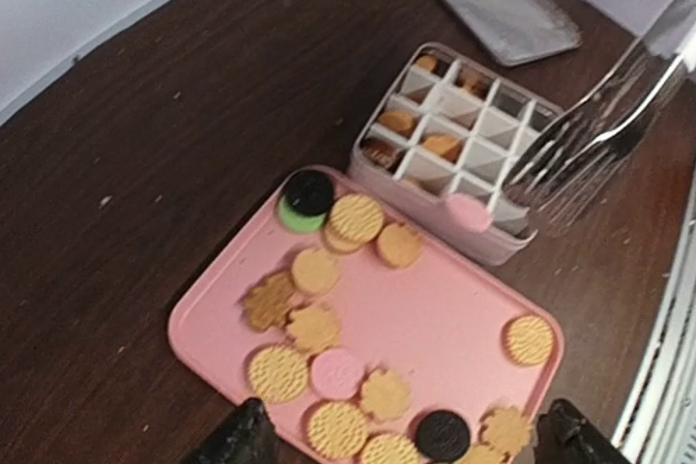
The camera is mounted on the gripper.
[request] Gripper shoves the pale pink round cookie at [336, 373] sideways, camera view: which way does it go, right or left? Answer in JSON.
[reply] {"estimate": "left"}
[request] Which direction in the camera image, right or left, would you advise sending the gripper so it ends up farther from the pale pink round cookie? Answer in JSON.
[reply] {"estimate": "right"}
